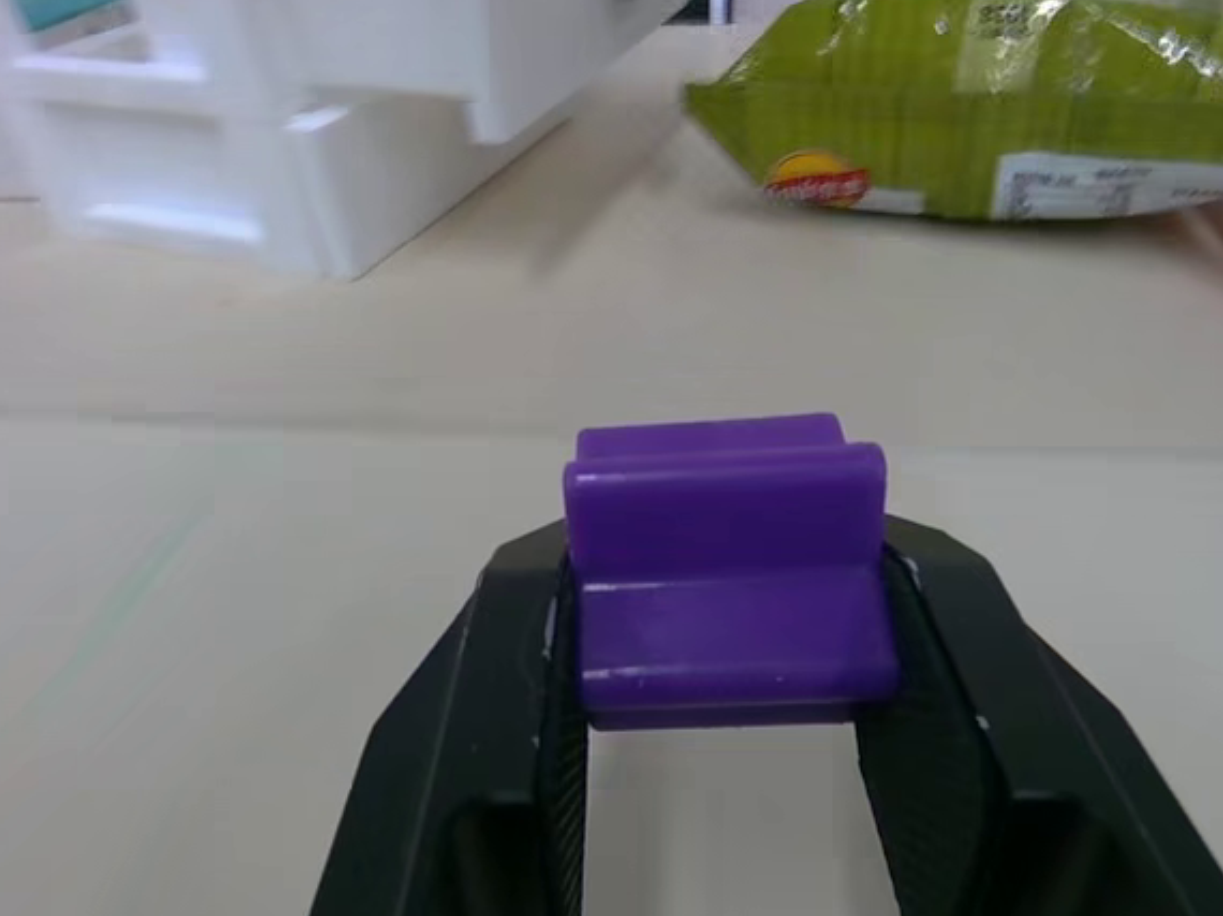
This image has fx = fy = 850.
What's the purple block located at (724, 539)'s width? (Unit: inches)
1.1 inches
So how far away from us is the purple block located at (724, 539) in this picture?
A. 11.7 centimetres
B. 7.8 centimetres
B
